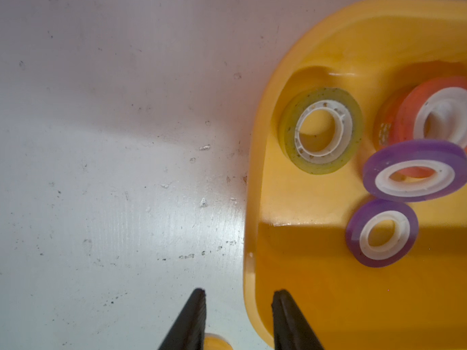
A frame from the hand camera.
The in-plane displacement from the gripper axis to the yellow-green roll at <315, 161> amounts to 0.050m to the right and 0.029m up.
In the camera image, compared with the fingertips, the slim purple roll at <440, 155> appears higher.
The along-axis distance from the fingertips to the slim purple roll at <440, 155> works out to 0.061m.
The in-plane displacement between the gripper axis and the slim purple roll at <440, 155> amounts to 0.118m to the right and 0.038m up.
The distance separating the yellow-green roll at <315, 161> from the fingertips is 0.093m.
